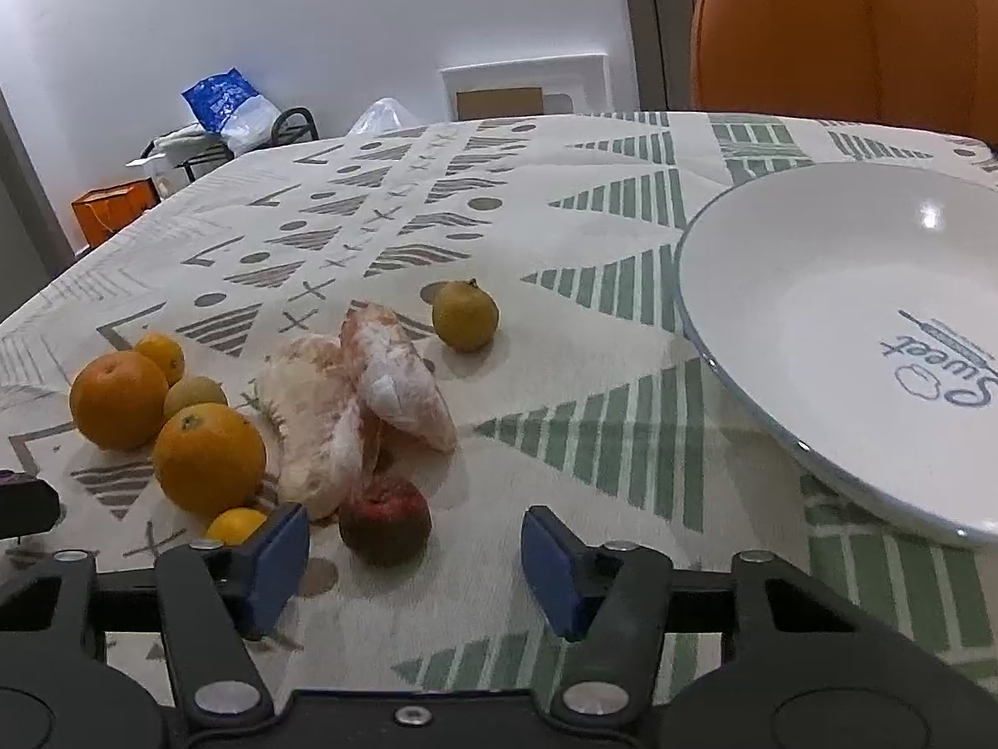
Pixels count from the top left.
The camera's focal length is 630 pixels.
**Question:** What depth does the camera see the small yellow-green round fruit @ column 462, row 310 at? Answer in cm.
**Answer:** About 23 cm from the camera.

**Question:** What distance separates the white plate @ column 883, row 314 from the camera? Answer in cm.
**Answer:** Its depth is about 19 cm.

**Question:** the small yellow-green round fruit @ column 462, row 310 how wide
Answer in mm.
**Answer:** About 24 mm, judging by the image.

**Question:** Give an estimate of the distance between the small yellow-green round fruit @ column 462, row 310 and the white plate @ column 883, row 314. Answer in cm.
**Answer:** 16 cm

